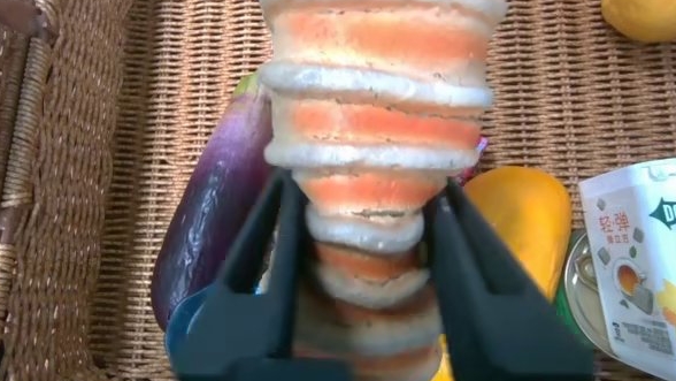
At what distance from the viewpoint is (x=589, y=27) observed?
0.239 m

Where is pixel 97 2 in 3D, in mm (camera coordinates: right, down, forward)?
(-152, -118, 233)

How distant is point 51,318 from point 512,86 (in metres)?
0.298

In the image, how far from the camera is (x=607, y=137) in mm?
226

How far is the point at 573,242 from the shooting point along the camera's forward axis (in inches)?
6.94

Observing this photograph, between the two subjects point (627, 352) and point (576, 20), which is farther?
point (576, 20)

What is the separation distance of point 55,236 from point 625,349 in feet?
0.915

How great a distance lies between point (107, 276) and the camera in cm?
23.1

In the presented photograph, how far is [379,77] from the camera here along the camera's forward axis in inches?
3.14

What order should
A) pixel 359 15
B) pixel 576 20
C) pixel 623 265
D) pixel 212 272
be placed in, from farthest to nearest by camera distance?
1. pixel 576 20
2. pixel 212 272
3. pixel 623 265
4. pixel 359 15

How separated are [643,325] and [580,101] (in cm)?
14.3

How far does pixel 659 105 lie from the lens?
227 millimetres

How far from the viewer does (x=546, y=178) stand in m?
0.180

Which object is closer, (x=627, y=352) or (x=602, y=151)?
(x=627, y=352)

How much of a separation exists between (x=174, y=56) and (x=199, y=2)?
45 millimetres

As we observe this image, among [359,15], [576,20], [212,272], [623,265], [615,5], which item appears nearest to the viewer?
[359,15]

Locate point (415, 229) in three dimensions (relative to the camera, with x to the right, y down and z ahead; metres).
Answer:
(0.019, 0.010, 0.092)

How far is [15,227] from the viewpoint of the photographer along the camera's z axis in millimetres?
178

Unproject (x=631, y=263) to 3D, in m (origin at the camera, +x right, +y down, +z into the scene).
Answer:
(0.114, 0.028, 0.144)

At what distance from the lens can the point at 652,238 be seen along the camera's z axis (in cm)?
13.5

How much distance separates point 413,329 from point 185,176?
19.3 cm

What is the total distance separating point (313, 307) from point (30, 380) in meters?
0.177

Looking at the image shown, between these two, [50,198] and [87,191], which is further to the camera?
[87,191]
